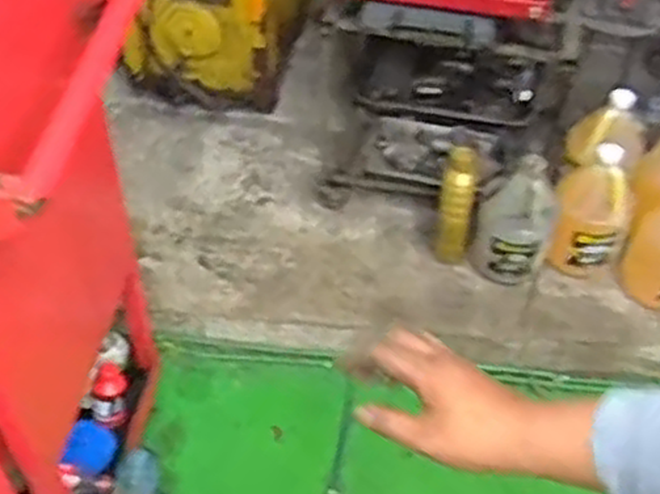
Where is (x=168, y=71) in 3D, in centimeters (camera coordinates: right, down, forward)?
(-33.7, -36.6, 187.9)

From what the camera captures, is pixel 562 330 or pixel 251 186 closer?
pixel 562 330

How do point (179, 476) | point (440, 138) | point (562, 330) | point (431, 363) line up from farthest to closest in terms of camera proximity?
point (440, 138)
point (562, 330)
point (179, 476)
point (431, 363)

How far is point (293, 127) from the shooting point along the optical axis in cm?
203.3

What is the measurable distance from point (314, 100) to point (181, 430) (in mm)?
806

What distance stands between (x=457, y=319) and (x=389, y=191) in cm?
32.1

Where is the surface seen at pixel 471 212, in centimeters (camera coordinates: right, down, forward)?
(27.4, -6.4, 169.1)

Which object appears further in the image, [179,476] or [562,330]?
[562,330]

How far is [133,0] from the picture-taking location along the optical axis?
1.037m

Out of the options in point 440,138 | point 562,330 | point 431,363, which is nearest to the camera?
point 431,363

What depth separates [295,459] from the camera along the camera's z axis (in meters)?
1.579

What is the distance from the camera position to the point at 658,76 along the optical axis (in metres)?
2.109

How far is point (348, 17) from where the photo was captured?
1.568 metres

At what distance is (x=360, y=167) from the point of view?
187.1 centimetres

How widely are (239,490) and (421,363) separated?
3.203 feet

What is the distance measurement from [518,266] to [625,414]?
1.156 meters

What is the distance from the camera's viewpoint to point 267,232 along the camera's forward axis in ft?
6.044

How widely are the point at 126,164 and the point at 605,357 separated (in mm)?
1080

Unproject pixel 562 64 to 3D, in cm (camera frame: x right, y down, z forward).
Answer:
(40.2, -31.3, 153.2)

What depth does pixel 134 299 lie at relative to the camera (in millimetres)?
1431

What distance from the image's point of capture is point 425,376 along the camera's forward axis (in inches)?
25.24

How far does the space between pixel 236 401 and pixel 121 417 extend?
0.249 meters

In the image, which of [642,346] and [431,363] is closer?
[431,363]
